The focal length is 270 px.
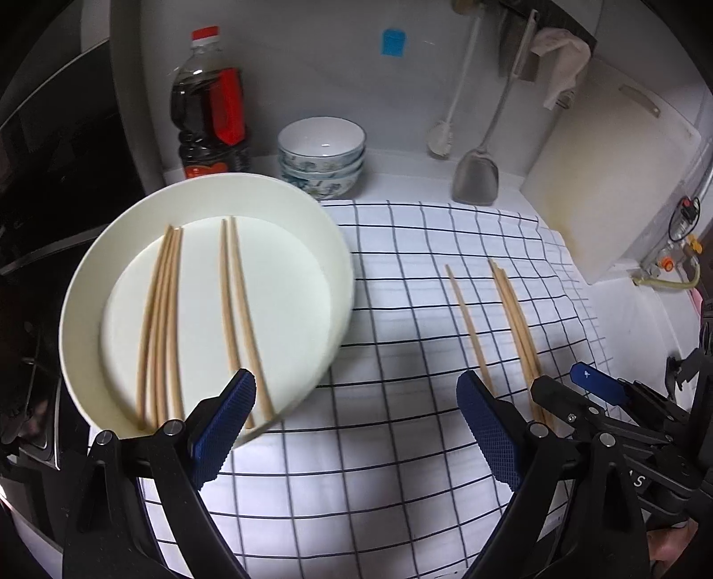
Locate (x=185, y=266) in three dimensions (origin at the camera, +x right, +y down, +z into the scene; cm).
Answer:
(-18.5, -3.4, 25.3)

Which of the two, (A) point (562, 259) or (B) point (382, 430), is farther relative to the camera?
(A) point (562, 259)

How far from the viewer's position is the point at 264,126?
13.23 inches

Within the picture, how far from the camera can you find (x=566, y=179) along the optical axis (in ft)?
1.250

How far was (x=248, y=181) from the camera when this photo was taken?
26.8 cm

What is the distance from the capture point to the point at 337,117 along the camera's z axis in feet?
1.148

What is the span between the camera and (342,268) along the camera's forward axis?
223 millimetres

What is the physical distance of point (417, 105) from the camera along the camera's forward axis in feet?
1.141

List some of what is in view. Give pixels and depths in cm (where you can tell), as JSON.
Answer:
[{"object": "white cutting board", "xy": [611, 177]}, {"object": "black stove", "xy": [40, 222]}, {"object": "metal spatula", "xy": [476, 174], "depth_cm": 37.2}, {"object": "checked cloth", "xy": [392, 445], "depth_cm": 21.2}, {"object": "dark sauce bottle", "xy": [209, 111], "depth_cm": 22.3}, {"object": "brush", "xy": [440, 142], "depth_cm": 39.5}]

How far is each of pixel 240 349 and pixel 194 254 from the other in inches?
5.14

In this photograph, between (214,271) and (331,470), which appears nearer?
(331,470)

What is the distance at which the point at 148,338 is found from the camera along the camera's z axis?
0.202 metres

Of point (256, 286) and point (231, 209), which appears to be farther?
point (231, 209)

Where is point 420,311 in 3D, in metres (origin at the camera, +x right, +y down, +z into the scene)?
(0.070, 0.015, 0.294)

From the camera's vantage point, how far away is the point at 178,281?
242 millimetres

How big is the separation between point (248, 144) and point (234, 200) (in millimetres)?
80

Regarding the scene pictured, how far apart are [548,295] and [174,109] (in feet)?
1.814

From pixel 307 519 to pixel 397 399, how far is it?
13.7 cm
